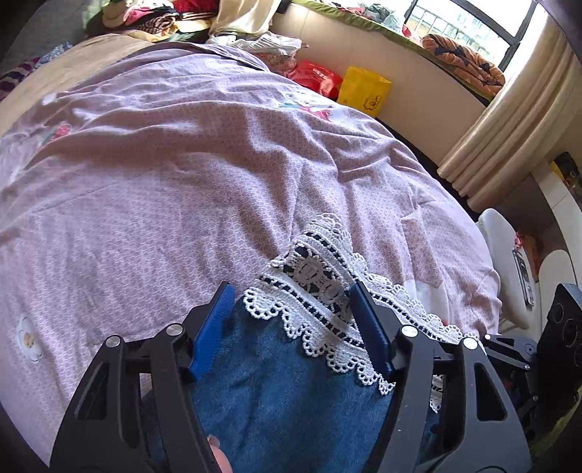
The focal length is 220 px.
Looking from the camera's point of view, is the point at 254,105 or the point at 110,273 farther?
the point at 254,105

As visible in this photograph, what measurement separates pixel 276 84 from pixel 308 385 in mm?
307

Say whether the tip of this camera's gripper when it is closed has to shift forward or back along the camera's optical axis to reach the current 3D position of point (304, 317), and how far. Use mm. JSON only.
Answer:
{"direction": "back", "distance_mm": 29}

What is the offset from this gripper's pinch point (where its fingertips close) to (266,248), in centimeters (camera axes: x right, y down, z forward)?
(-1.4, -2.5, 0.1)

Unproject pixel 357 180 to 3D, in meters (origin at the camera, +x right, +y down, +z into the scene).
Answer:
(0.064, -0.049, 0.205)

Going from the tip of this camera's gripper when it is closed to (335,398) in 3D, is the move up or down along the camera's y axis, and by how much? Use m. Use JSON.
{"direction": "down", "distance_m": 0.048}

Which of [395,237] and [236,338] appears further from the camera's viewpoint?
[395,237]

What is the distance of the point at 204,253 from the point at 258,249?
0.106 ft

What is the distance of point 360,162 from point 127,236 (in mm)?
216

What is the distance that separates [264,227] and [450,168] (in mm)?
1329

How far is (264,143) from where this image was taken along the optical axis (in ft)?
0.535

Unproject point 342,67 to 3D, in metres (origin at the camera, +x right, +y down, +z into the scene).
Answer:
(0.330, -1.046, 1.115)

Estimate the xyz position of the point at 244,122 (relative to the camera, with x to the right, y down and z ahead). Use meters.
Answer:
(-0.036, -0.086, 0.159)

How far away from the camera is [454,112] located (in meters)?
0.889

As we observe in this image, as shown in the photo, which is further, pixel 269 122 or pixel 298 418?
pixel 269 122

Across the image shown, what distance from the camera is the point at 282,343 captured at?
3.60 inches

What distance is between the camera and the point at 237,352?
84mm

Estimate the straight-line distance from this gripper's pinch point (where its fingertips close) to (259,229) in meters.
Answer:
0.041

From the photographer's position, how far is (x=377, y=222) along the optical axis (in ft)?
0.576

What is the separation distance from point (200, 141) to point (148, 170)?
0.048 meters

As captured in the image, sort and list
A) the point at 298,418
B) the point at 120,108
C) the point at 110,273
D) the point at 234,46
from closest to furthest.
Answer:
1. the point at 298,418
2. the point at 110,273
3. the point at 120,108
4. the point at 234,46

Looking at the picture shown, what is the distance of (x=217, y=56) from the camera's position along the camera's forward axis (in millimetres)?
302

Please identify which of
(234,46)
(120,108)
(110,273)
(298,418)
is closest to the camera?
(298,418)

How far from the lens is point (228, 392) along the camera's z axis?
0.244 ft

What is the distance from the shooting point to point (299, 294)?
0.104 m

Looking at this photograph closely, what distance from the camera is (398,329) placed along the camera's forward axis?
0.074m

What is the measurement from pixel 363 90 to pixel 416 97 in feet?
1.126
